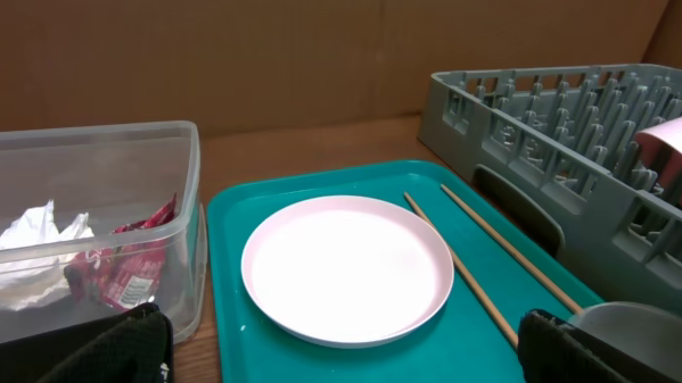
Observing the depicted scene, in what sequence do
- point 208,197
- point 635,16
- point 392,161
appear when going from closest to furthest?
point 208,197 → point 392,161 → point 635,16

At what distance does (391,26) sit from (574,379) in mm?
601

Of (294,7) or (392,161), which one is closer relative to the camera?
(392,161)

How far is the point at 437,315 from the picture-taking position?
0.304 meters

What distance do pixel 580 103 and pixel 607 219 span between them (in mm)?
396

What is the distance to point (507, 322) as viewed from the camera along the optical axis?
0.300 metres

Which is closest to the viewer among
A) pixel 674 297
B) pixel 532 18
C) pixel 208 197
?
pixel 674 297

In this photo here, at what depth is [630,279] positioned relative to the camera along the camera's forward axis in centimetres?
30.3

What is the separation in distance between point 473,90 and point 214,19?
1.333 ft

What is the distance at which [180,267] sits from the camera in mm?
245

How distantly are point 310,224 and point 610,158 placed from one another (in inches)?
17.81

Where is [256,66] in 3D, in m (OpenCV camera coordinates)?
(-0.127, -0.189, 0.559)

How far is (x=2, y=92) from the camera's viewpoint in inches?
18.99

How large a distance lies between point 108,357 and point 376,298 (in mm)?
257

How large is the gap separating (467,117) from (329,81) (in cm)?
23.4

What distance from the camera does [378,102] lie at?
65.5 centimetres

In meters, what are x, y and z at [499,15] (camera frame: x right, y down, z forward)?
(0.276, -0.308, 0.639)

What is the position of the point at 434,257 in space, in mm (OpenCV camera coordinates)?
(88, 62, 347)

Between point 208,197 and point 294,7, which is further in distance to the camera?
point 294,7

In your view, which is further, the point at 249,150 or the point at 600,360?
the point at 249,150

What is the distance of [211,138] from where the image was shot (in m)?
0.585

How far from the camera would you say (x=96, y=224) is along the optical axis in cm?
37.8

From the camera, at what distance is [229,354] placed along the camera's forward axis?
263mm
